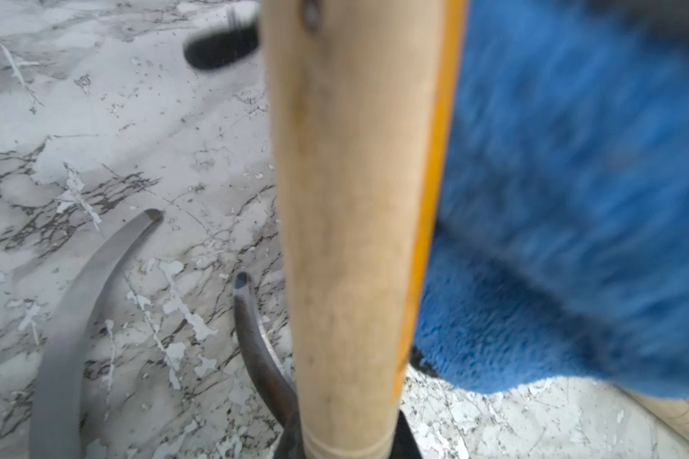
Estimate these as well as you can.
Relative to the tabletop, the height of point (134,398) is 0 in.
